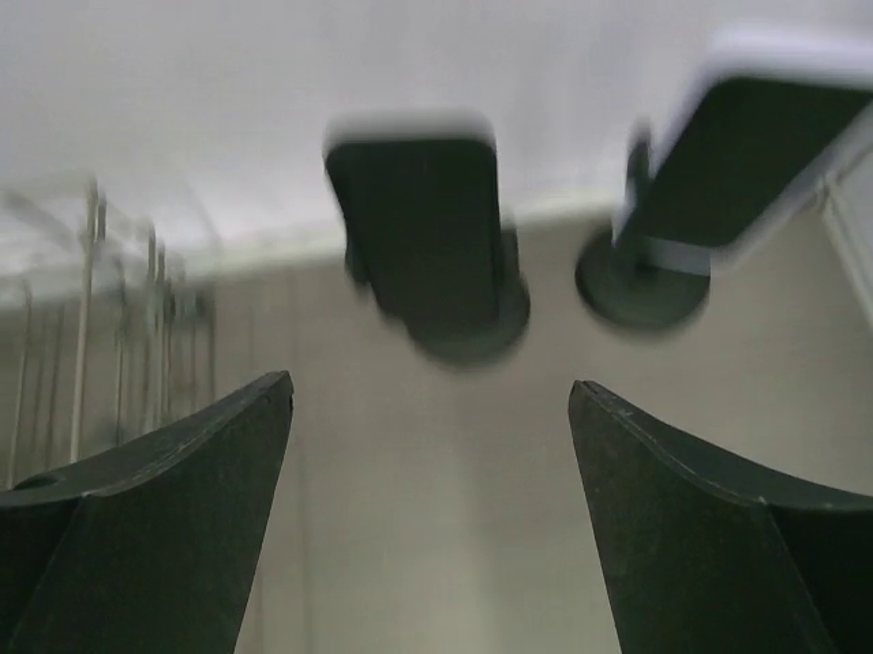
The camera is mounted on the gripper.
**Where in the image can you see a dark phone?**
(412, 220)

